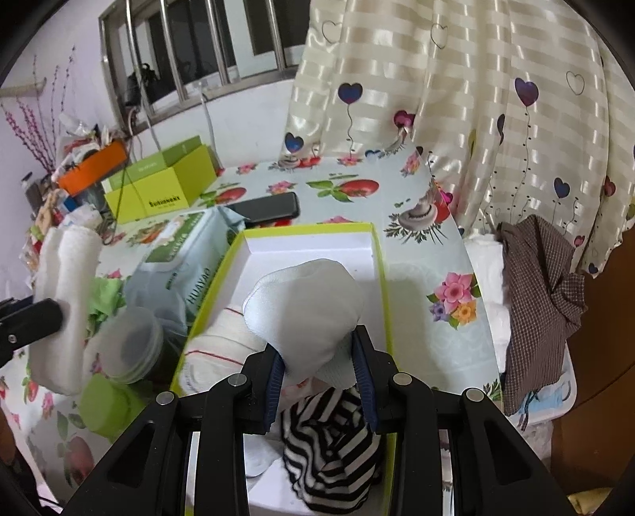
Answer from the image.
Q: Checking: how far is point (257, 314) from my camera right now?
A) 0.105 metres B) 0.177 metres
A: A
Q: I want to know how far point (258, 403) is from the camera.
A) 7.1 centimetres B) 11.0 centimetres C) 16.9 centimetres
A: A
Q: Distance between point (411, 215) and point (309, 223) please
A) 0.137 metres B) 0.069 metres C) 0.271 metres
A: A
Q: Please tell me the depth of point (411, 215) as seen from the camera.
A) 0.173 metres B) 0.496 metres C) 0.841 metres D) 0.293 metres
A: D
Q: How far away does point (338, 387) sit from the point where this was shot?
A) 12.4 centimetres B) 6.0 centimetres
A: A
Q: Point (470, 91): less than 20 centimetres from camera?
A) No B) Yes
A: A
